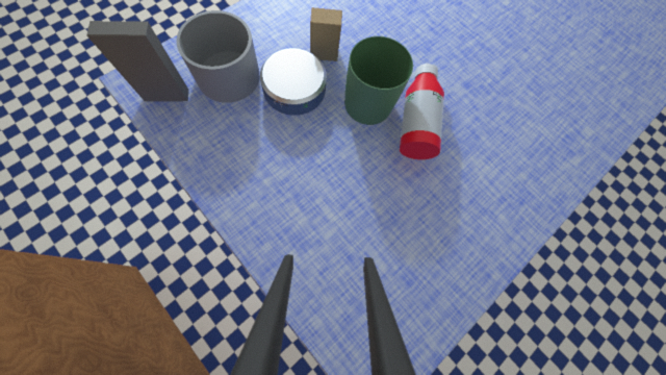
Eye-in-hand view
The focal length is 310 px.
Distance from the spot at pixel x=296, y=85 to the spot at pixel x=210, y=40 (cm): 13.5 cm
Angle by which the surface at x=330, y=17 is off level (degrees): 0 degrees
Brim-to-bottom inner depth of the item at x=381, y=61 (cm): 8.0 cm
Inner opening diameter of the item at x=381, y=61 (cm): 7.1 cm
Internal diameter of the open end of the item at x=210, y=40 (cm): 7.8 cm
